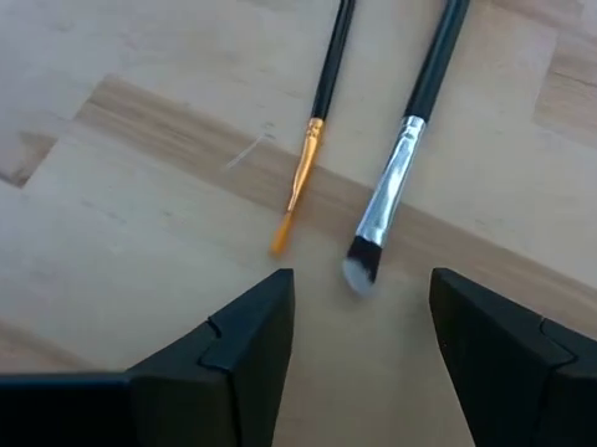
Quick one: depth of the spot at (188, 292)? The camera is 0.113 meters from the spot at (188, 292).
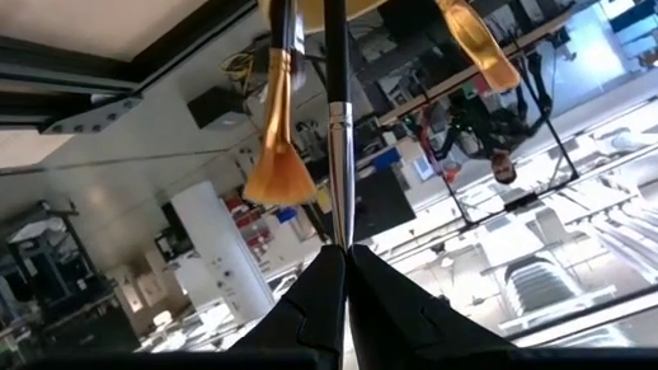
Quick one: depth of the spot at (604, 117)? The camera is 4.375 meters from the spot at (604, 117).
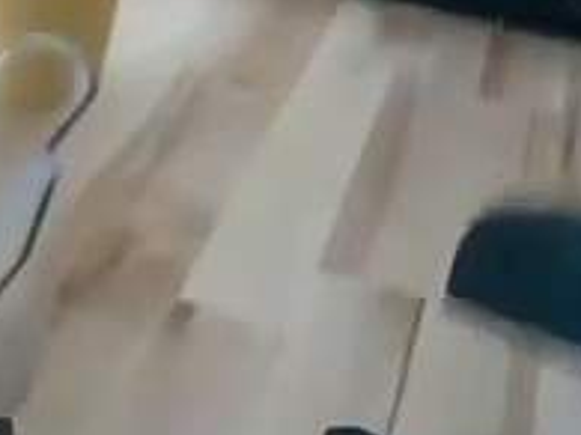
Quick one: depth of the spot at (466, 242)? The camera is 0.227 meters from the spot at (466, 242).
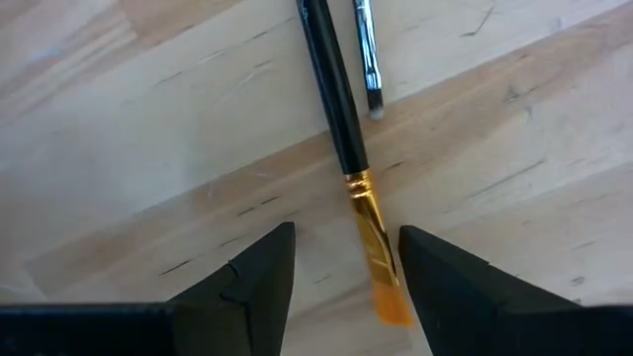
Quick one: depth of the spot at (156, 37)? The camera is 0.096 meters from the spot at (156, 37).
